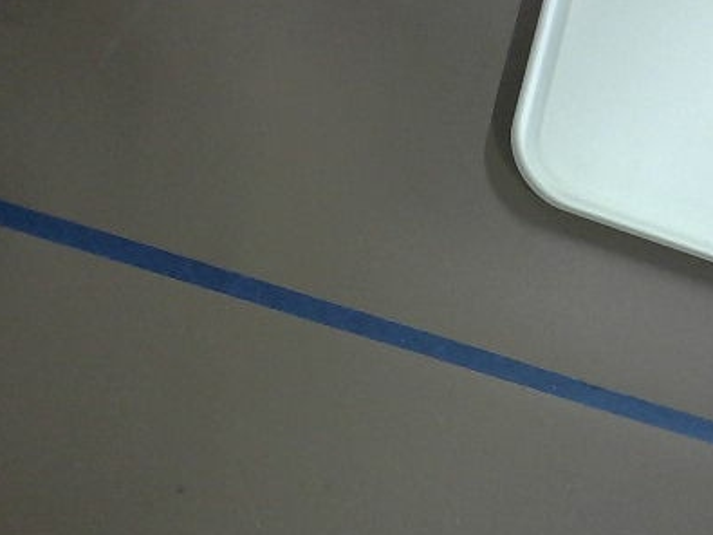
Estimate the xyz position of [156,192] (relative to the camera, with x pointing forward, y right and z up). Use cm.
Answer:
(34.9, -8.2, 3.1)

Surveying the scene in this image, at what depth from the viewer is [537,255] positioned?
0.372 m

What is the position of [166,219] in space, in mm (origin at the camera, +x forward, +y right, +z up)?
(348, -77, 19)

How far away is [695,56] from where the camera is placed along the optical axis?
1.325ft

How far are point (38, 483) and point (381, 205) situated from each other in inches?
6.90

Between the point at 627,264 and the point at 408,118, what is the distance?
0.393 feet

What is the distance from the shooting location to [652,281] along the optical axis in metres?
0.379

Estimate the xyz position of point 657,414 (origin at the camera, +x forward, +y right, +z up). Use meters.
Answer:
(0.368, 0.135, -0.066)

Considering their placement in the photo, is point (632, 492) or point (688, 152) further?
point (688, 152)

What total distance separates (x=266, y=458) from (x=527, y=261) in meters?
0.142

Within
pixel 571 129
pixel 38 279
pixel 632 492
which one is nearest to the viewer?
pixel 38 279

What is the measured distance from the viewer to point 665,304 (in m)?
0.378

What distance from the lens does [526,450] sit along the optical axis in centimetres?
35.5

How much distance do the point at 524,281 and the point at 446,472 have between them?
0.296 ft

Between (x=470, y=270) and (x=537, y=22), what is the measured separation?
0.124m

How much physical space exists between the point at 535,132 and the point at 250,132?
0.420 feet

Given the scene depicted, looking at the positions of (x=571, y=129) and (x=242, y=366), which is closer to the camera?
(x=242, y=366)

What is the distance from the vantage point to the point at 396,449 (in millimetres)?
346

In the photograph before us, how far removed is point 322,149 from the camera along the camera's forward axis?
1.197ft

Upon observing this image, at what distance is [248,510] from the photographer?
1.089 ft

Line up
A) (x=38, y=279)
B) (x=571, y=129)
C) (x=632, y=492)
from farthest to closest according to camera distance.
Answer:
1. (x=571, y=129)
2. (x=632, y=492)
3. (x=38, y=279)

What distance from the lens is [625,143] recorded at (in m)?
0.388

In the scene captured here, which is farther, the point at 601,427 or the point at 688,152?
the point at 688,152
